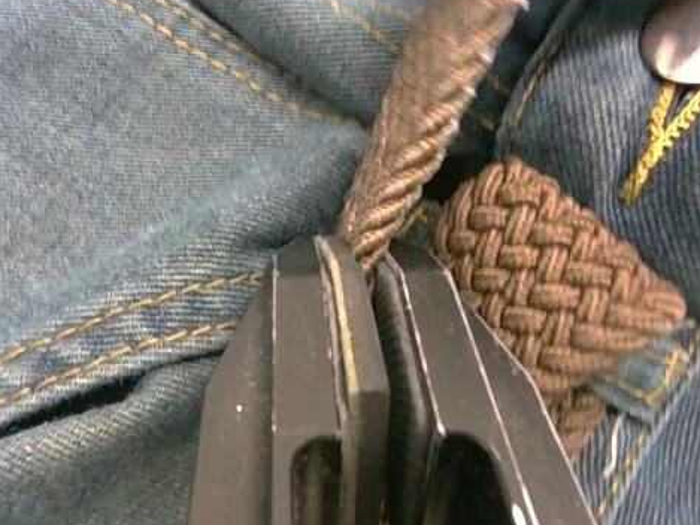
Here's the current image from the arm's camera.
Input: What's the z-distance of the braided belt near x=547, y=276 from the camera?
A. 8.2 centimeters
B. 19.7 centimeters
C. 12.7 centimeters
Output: A
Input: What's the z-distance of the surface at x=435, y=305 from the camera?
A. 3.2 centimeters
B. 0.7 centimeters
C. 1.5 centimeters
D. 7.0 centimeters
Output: D
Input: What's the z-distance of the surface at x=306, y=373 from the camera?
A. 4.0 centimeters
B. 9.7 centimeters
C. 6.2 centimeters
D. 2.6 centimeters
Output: C
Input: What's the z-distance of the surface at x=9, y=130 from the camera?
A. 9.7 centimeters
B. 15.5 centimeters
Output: A
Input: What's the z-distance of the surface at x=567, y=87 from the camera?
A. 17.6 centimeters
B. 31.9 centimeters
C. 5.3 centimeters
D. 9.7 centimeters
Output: D
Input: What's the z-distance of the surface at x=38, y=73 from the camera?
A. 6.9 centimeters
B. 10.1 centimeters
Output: B
